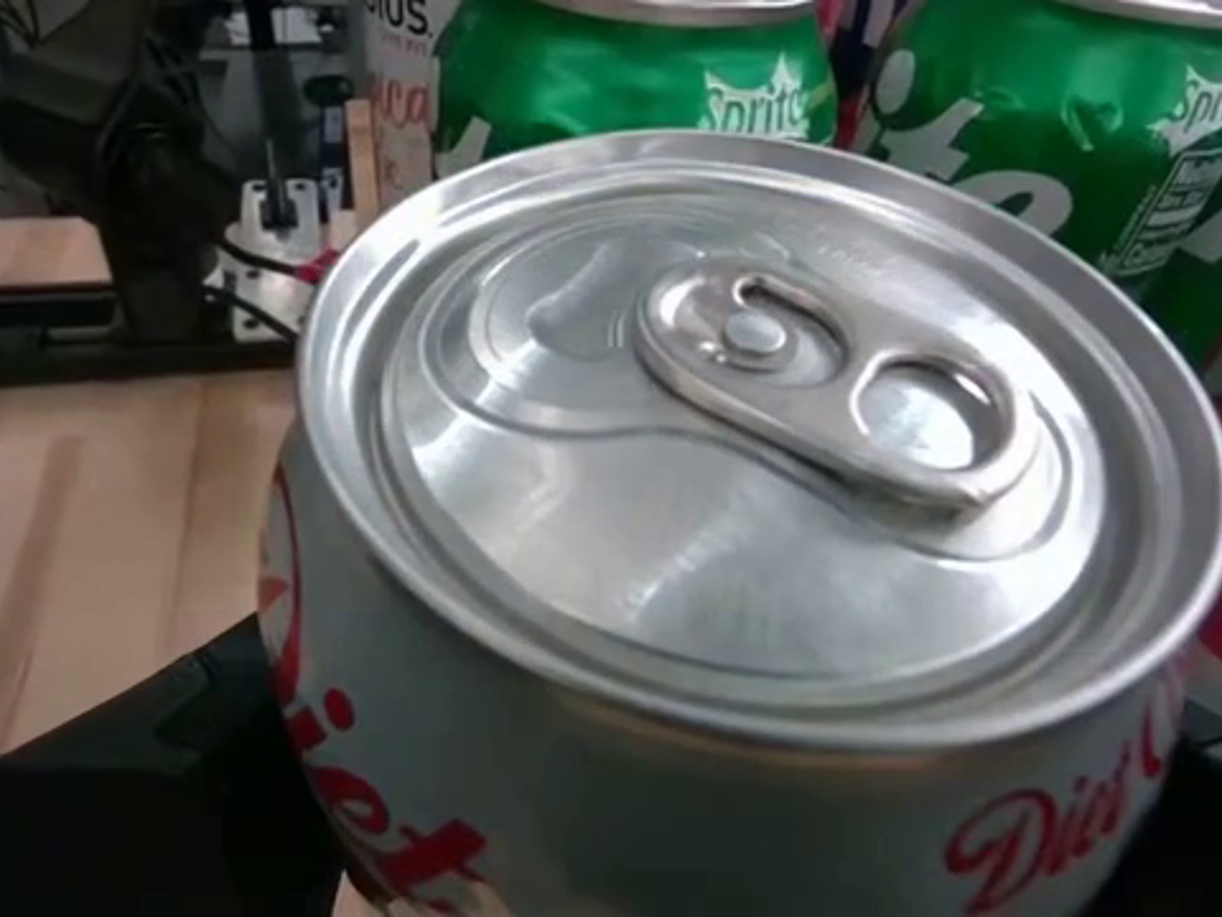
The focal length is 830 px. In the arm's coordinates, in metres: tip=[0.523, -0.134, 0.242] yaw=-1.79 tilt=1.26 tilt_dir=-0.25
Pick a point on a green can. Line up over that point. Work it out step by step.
Green can: pixel (553, 67)
Going straight down, the gripper lands at: (665, 592)
Offset right in the image ~ -0.021 m
Offset up in the image ~ 0.042 m
Image right, in the arm's axes = (cos(yaw), sin(yaw)) = (cos(-1.79), sin(-1.79)) = (-0.217, -0.976)
Image up, in the arm's axes = (-sin(yaw), cos(yaw)) = (0.976, -0.217)
Move = offset right * image right + offset up * image up = -0.021 * (-0.217, -0.976) + 0.042 * (0.976, -0.217) = (0.046, 0.011) m
Goal = tip + move = (0.523, -0.134) + (0.046, 0.011) = (0.569, -0.123) m
Length of the move = sqrt(0.046**2 + 0.011**2) = 0.047 m
Already lined up (within 0.02 m)? 0.047 >= 0.02, so no
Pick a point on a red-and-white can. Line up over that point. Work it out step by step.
Red-and-white can: pixel (400, 110)
Going straight down, the gripper lands at: (665, 592)
Offset right in the image ~ -0.054 m
Offset up in the image ~ 0.110 m
Image right, in the arm's axes = (cos(yaw), sin(yaw)) = (cos(-1.79), sin(-1.79)) = (-0.217, -0.976)
Image up, in the arm's axes = (-sin(yaw), cos(yaw)) = (0.976, -0.217)
Move = offset right * image right + offset up * image up = -0.054 * (-0.217, -0.976) + 0.110 * (0.976, -0.217) = (0.119, 0.029) m
Goal = tip + move = (0.523, -0.134) + (0.119, 0.029) = (0.642, -0.105) m
Length of the move = sqrt(0.119**2 + 0.029**2) = 0.122 m
Already lined up (within 0.02 m)? 0.122 >= 0.02, so no
